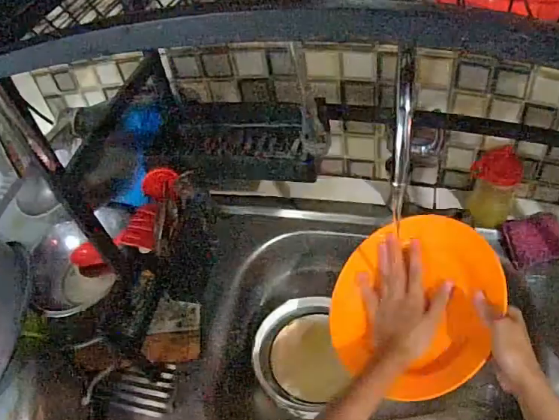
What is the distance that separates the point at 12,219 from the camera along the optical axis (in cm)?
67.6

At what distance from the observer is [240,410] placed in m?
0.591

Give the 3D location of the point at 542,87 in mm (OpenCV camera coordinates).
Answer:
(335, -179, 529)

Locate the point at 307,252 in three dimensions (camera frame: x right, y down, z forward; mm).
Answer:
(49, 74, 800)

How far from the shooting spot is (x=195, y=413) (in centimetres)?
57.0

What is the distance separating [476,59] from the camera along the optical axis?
53.5cm

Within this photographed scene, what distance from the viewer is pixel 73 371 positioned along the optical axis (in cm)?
58.5

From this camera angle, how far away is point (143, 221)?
19.80 inches

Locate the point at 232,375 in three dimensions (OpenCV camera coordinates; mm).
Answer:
(-71, 232, 626)

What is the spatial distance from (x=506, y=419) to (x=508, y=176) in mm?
368

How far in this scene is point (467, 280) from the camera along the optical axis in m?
0.483

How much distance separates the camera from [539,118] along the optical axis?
56.0cm

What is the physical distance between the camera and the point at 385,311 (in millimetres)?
525
